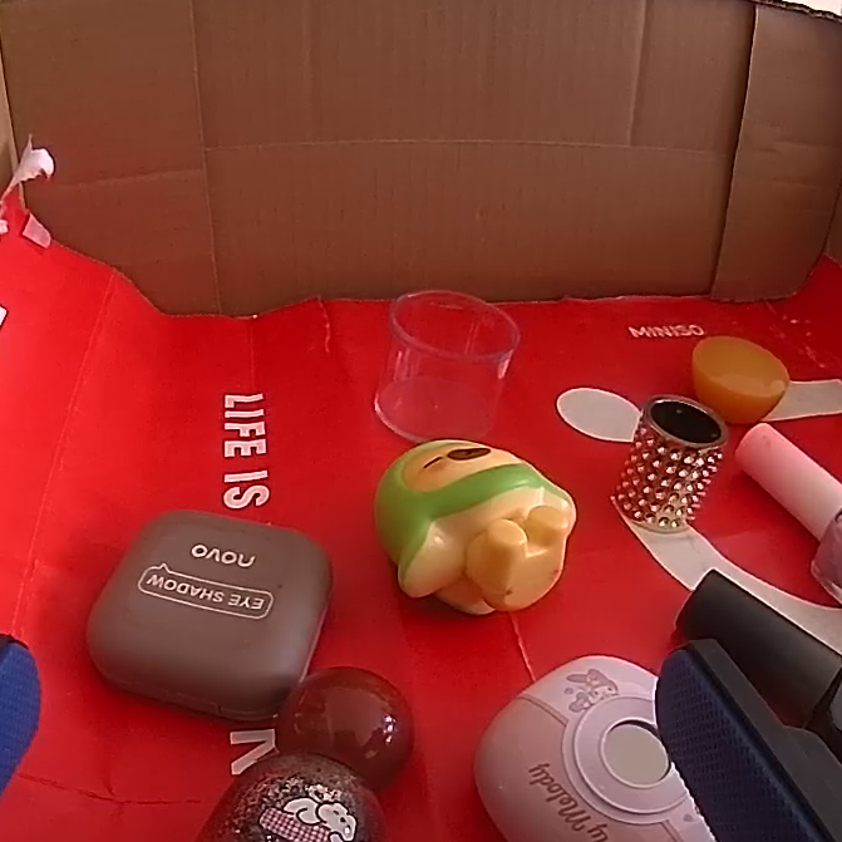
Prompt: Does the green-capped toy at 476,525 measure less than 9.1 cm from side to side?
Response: yep

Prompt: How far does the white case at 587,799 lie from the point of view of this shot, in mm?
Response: The white case at 587,799 sits about 116 mm away.

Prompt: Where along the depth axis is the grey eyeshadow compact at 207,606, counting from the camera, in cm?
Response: 15.8 cm from the camera.

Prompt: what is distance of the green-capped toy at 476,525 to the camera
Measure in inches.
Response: That's 6.3 in.

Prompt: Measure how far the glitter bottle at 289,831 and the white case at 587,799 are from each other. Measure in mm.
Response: It's about 50 mm.

